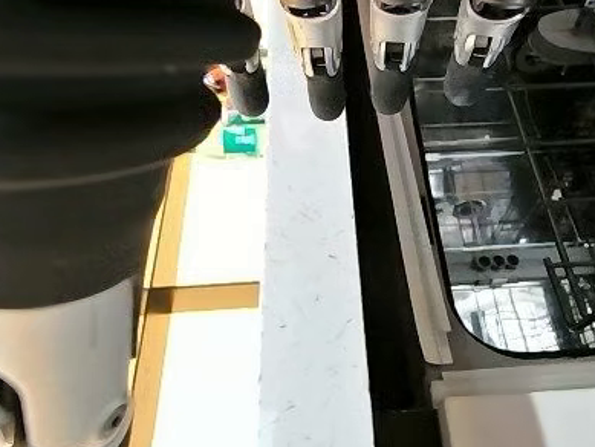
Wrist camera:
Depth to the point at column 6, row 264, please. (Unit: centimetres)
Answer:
I'd estimate 5.9 centimetres.
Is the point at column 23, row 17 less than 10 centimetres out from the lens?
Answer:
Yes.
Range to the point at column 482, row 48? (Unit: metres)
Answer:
About 0.141 metres.
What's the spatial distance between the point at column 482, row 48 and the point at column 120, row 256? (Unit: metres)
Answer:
0.121 metres or so.
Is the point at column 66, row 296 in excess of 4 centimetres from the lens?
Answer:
Yes.
